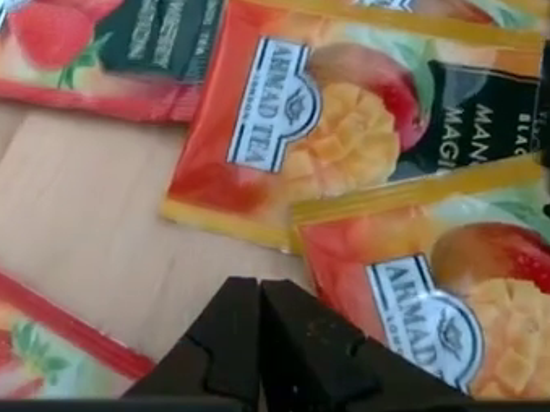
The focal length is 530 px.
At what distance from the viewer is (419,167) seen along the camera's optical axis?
0.12 meters

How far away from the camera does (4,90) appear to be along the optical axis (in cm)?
11.5

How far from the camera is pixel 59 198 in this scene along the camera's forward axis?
0.360 ft

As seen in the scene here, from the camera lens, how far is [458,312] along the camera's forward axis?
0.11 metres

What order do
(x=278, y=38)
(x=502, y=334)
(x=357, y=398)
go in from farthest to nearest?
(x=278, y=38)
(x=502, y=334)
(x=357, y=398)

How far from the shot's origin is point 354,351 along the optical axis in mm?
74

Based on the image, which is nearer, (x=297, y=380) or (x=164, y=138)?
(x=297, y=380)

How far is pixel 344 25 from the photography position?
0.440 feet

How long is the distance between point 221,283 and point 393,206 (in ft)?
0.13

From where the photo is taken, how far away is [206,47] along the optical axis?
0.13 m

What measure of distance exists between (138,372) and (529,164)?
0.09m

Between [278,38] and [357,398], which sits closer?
[357,398]

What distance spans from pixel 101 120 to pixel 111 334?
4.9cm

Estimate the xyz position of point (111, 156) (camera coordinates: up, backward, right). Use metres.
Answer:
(0.011, -0.116, -0.037)

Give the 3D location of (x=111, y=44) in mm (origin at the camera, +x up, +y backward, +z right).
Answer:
(39, -124, -40)

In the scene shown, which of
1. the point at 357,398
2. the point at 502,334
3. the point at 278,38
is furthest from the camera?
the point at 278,38

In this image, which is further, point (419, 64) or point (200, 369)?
point (419, 64)

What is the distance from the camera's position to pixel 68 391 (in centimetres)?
9.4

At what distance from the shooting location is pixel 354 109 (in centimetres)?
12.4

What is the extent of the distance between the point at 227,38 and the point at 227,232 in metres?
0.05

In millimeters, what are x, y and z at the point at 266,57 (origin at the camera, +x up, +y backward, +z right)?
(35, -127, -2)

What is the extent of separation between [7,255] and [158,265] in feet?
0.10

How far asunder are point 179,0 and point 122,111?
35mm
